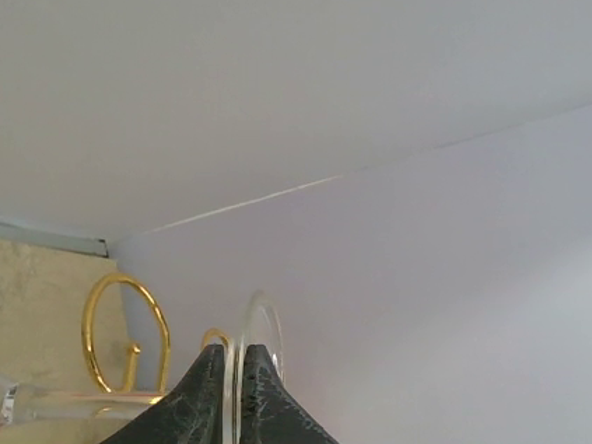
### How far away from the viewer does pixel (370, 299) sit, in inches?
30.6

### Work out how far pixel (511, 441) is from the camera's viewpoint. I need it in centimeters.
70.3

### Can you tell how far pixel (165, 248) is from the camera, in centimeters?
86.3

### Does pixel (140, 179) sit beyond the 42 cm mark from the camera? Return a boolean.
true

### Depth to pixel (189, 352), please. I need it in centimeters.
82.6

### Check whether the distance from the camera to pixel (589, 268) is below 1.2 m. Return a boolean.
true

